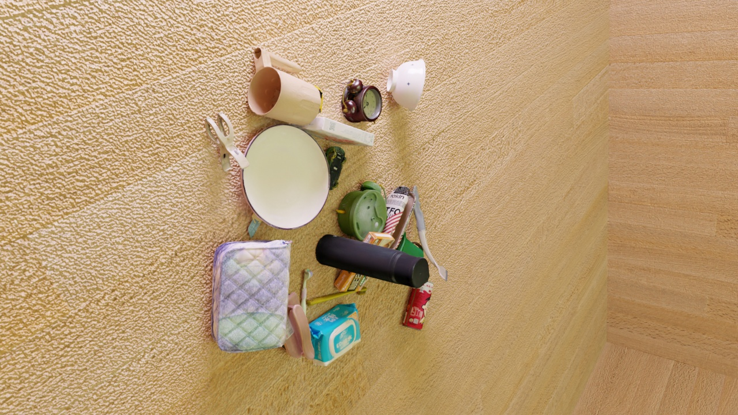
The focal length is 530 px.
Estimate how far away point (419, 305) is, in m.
1.389
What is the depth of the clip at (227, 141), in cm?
87.7
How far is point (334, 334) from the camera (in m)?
1.119
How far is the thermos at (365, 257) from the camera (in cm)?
107.1
